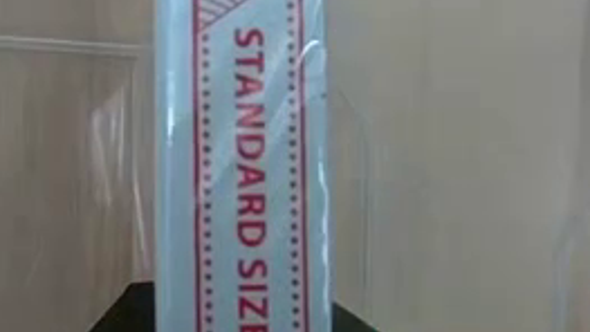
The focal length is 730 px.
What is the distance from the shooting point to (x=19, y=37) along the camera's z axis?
13.6cm

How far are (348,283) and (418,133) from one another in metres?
0.04

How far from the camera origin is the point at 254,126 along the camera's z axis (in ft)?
0.25

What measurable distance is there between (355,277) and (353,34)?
0.168ft

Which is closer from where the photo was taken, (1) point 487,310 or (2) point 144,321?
(2) point 144,321

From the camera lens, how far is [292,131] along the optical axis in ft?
0.26

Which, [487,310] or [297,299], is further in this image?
[487,310]

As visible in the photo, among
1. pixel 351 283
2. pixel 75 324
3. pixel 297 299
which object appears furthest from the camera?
pixel 351 283

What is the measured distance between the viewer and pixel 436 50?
0.547 feet

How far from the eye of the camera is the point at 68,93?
13.9 centimetres

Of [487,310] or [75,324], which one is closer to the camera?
[75,324]

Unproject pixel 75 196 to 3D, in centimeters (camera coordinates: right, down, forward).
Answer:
(-4.3, 0.6, 13.8)

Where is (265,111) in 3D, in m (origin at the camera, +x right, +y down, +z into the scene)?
(-0.003, -0.006, 0.077)

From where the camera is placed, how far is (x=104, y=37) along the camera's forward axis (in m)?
0.14

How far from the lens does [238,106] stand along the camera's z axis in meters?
0.08

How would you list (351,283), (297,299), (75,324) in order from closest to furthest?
(297,299) < (75,324) < (351,283)

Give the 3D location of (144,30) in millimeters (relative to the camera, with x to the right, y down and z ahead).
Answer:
(-31, -27, 145)

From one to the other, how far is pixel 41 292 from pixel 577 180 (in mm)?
121

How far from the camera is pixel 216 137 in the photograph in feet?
0.25

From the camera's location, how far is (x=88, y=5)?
0.14 meters

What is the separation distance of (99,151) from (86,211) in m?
0.01

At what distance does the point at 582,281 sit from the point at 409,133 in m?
0.05
